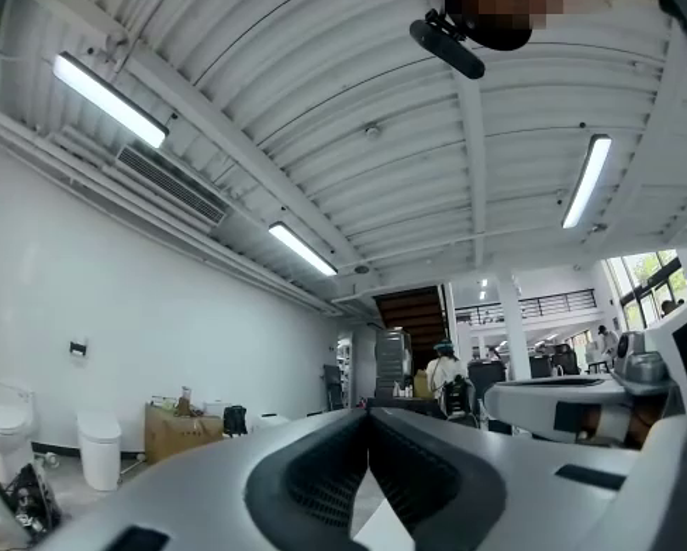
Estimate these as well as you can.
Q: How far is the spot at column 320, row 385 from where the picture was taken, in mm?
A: Estimated at 4097mm.
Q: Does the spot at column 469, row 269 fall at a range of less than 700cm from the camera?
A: Yes
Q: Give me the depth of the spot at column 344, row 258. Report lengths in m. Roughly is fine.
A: The camera is 3.33m from the spot at column 344, row 258.
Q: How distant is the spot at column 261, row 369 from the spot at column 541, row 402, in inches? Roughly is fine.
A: Somewhere around 139in.
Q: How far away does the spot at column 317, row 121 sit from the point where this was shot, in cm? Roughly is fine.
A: 154cm from the camera.
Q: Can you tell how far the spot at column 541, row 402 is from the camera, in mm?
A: 84mm, roughly.
